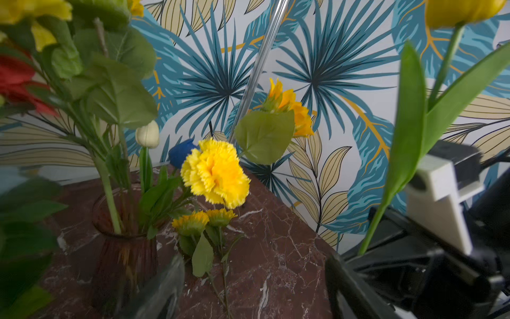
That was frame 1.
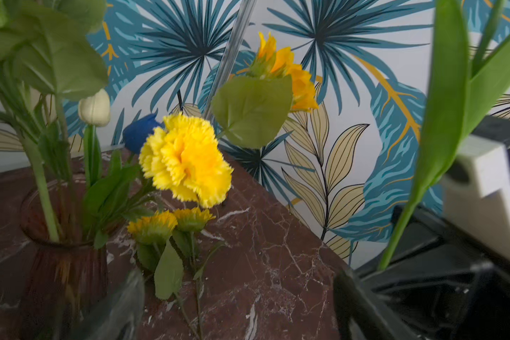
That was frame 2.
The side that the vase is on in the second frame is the left.
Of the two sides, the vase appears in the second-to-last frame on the left.
